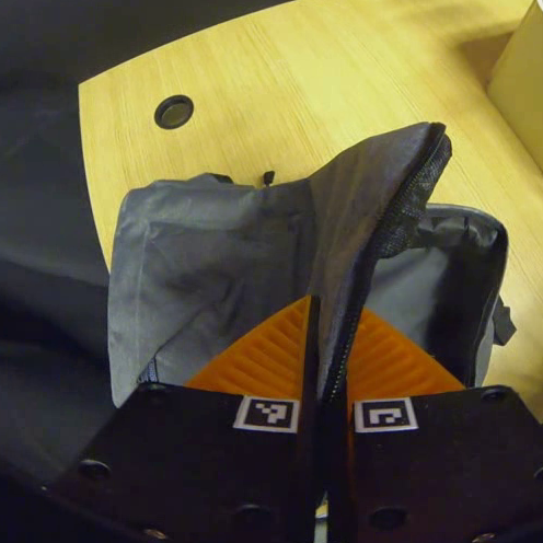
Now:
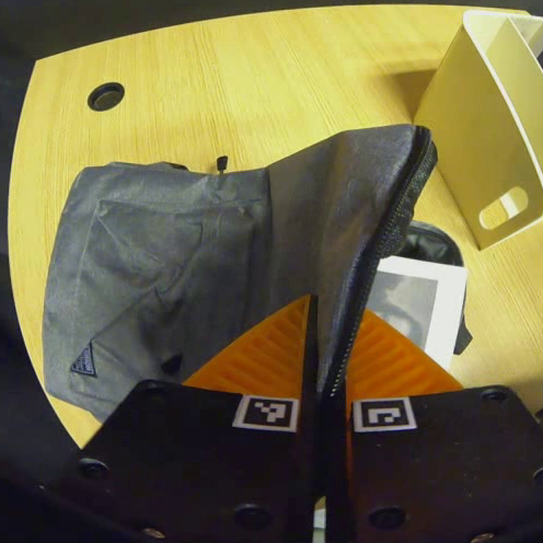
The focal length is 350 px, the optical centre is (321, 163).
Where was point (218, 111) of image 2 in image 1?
[299, 108]
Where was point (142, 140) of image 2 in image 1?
[230, 152]
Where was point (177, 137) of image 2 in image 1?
[266, 142]
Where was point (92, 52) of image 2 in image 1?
[140, 64]
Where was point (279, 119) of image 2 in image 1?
[364, 109]
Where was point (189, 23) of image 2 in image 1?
[238, 19]
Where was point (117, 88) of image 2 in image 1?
[183, 100]
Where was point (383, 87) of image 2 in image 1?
[452, 60]
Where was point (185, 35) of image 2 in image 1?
[237, 32]
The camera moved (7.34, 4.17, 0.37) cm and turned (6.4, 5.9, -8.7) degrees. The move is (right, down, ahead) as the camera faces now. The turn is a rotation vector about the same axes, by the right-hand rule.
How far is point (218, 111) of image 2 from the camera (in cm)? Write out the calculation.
Match in image 1: (299, 108)
Lens distortion: too large to triangulate
Depth by eye ≈ 45.2 cm
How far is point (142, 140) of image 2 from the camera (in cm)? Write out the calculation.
Match in image 1: (230, 152)
Lens distortion: too large to triangulate
Depth by eye ≈ 40.9 cm
